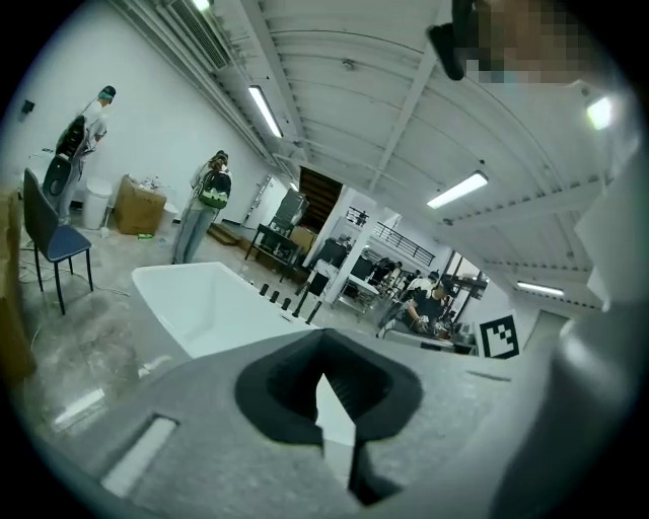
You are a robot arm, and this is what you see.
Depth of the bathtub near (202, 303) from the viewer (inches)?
That's 37.5 in.

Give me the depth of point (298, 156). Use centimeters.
About 346.9 cm.

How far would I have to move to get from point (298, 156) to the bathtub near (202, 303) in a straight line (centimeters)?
About 385.9 cm.

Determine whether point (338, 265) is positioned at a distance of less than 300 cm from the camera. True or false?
false

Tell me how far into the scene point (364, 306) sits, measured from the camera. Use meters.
It's about 3.691 m away.

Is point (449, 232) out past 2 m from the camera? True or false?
true

